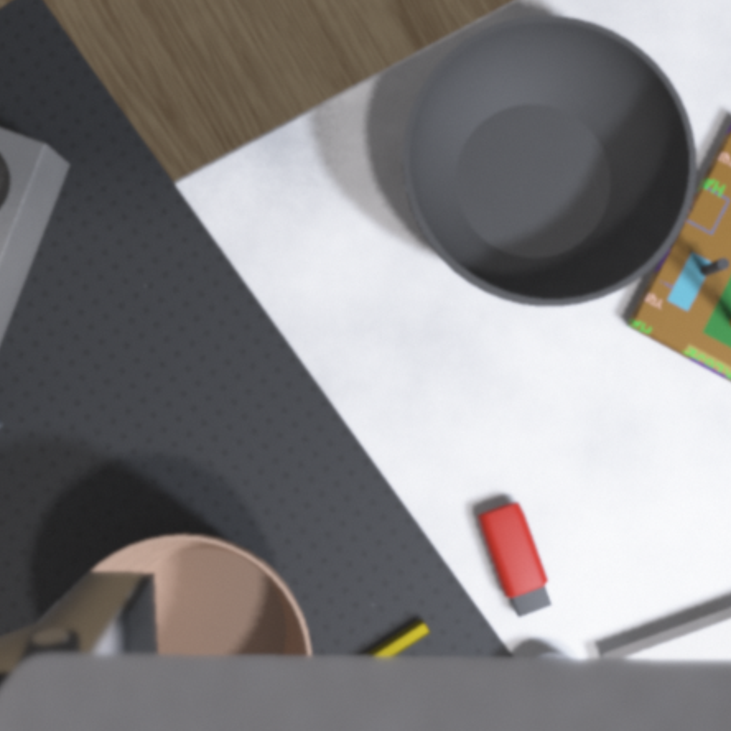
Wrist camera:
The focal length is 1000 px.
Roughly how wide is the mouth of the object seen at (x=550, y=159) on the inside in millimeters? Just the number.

120

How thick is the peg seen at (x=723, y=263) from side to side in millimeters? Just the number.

5

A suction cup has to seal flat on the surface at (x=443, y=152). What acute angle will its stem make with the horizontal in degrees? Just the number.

49

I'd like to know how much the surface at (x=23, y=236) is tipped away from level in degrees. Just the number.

90

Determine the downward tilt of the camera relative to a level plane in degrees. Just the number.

87

